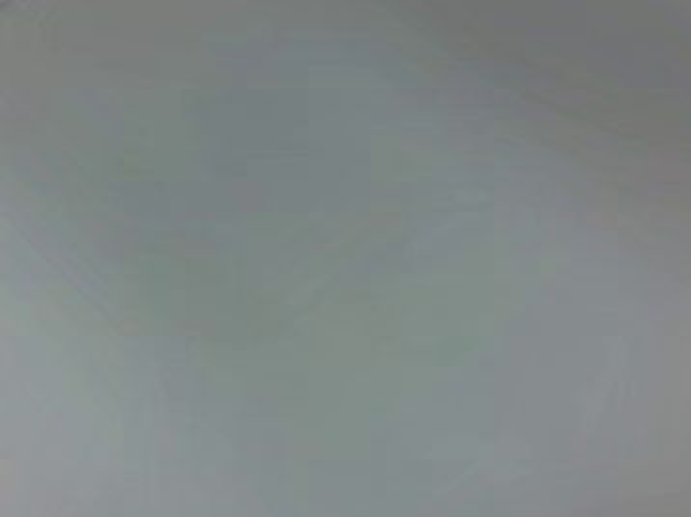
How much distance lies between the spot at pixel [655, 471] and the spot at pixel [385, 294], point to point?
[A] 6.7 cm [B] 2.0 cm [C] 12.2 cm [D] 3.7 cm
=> [A]
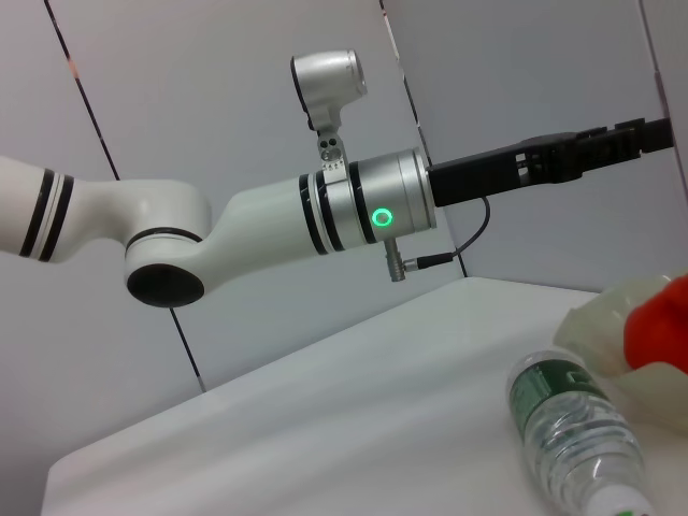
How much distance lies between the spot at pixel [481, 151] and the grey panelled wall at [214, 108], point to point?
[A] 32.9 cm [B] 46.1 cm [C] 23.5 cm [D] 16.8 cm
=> [A]
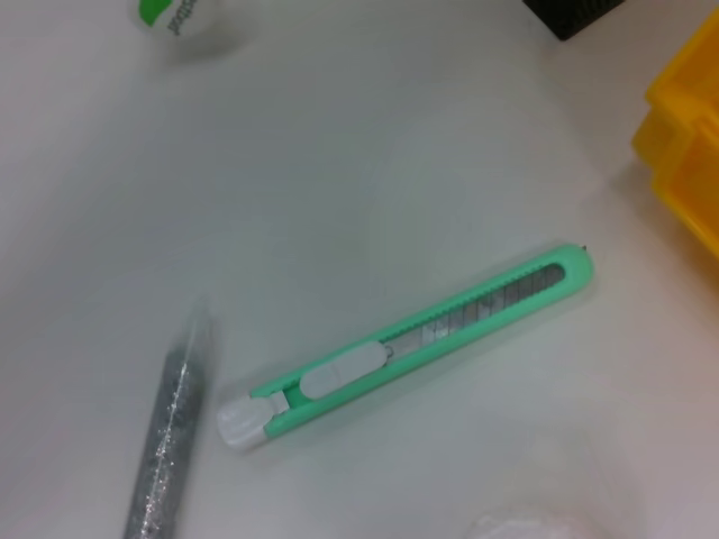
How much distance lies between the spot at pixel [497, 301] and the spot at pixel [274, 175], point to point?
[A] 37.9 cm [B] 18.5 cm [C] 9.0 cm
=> [C]
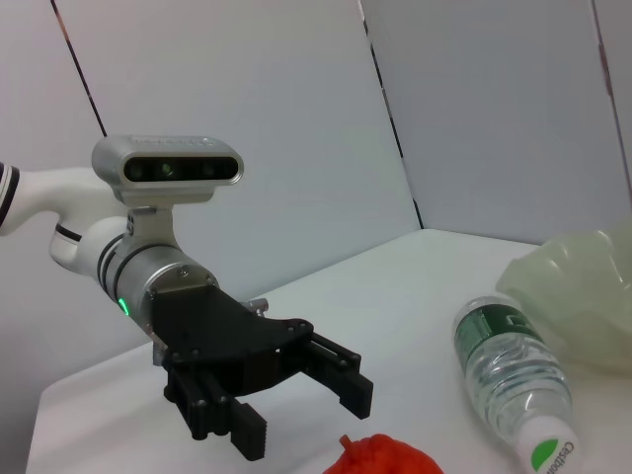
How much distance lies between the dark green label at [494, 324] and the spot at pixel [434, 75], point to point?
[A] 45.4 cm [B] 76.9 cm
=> [A]
